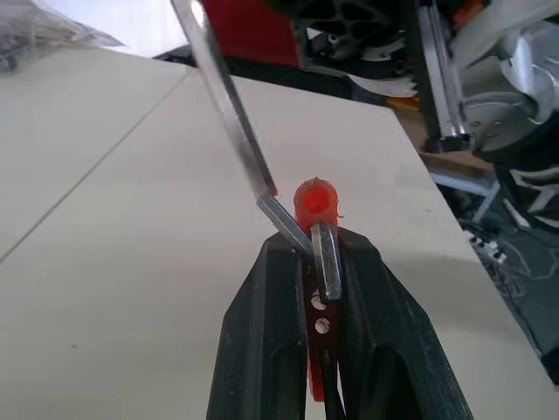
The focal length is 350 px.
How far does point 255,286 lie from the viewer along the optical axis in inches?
2.69

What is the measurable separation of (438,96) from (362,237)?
0.146ft

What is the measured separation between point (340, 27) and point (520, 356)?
0.268 metres

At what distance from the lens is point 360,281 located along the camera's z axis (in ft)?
0.222

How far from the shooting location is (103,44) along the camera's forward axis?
1.964 ft

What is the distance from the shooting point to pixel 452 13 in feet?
0.301

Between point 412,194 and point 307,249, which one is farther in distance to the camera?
point 412,194

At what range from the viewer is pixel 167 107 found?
46.1 cm

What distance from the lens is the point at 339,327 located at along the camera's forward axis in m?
0.073

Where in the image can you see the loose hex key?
[229,105]

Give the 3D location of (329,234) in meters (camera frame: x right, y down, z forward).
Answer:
(0.011, 0.006, 0.080)

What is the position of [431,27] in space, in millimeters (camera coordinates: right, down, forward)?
(40, -48, 89)

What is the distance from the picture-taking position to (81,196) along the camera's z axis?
286 millimetres

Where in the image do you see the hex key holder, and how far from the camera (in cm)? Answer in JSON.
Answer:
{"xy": [316, 204], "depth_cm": 8.3}

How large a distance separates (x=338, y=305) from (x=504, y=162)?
0.214m

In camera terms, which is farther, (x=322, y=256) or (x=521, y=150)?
(x=521, y=150)

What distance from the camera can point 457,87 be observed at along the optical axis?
0.091m

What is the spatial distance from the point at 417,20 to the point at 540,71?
0.129 metres

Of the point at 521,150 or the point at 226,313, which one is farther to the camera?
the point at 521,150
